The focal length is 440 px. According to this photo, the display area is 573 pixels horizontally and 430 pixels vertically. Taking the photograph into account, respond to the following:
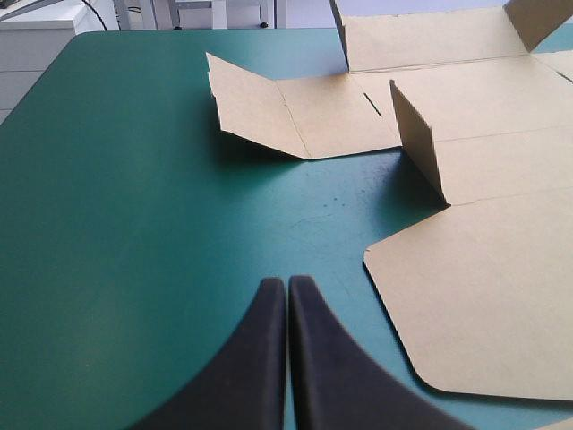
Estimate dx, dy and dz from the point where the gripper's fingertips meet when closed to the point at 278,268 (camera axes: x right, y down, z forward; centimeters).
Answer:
(-0.5, 2.8, 22.8)

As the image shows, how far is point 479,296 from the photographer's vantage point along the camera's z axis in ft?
1.070

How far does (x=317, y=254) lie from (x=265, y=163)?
0.131 m

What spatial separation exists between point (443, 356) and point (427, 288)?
0.054 metres

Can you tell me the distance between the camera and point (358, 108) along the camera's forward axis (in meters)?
0.530

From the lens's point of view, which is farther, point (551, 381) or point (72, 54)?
point (72, 54)

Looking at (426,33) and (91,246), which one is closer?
(91,246)

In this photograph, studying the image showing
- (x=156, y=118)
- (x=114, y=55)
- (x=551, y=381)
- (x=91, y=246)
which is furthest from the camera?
(x=114, y=55)

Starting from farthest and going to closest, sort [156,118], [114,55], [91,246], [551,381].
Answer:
[114,55] > [156,118] > [91,246] > [551,381]

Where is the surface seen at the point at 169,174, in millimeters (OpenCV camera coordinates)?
(-112, -18, 440)

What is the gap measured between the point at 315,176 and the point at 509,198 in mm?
178

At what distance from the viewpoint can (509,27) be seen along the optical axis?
0.633 metres

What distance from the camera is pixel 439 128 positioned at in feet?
1.621

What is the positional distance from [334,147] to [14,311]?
0.318 meters

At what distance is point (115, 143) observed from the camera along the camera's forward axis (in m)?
0.479

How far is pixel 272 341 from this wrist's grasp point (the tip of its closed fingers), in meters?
0.036

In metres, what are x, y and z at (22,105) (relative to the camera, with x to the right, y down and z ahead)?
(-0.314, -0.106, 0.541)

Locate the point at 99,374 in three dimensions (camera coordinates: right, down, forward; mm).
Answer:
(-117, 116, 285)

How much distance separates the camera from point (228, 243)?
0.369m

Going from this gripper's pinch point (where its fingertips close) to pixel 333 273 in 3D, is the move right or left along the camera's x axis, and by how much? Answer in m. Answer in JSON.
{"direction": "right", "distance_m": 0.038}

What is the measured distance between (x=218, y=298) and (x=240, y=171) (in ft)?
0.496

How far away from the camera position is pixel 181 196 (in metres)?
0.414

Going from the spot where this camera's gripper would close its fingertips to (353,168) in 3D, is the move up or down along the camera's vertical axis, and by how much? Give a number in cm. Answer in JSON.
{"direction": "up", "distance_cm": 5.6}

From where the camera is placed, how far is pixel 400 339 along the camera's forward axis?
0.301 metres

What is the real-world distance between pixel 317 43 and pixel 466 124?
278 millimetres

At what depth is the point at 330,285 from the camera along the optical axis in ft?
1.100

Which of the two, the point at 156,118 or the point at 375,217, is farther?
the point at 156,118
